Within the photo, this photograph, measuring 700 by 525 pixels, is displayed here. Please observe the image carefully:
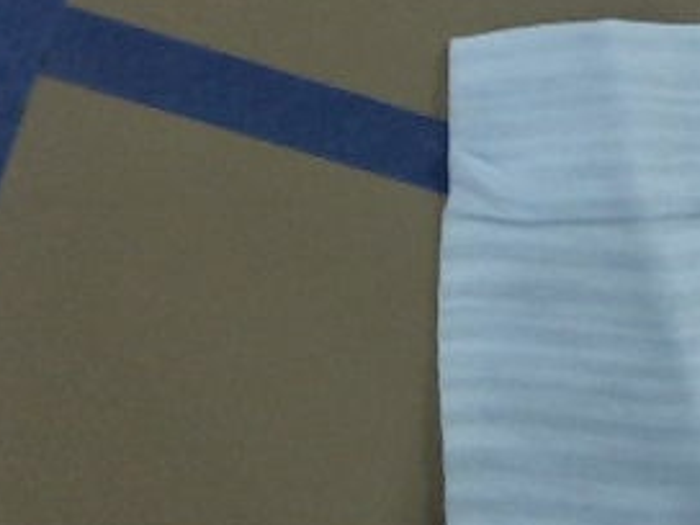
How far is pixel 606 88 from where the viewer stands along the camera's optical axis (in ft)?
0.540

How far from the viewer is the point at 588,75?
0.165 m

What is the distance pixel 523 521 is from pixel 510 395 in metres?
0.017

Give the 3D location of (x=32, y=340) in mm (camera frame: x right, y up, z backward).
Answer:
(-40, -10, -160)

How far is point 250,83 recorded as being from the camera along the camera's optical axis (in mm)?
163

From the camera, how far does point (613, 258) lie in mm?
164

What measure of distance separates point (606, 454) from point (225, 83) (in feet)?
0.236

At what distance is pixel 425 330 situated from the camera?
0.164 meters

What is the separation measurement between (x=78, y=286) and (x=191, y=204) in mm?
18

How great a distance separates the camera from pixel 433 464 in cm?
16.4

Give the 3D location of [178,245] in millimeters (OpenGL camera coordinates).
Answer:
(-22, 2, -162)

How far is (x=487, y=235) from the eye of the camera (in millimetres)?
164

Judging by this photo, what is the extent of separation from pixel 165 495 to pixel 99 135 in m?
0.047

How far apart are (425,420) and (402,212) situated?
2.8cm

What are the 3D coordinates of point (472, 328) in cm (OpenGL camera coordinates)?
(1.7, -0.9, -16.4)

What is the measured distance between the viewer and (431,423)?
0.539 feet

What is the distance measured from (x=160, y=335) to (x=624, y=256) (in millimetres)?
63

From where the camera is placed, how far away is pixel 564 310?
0.164 m
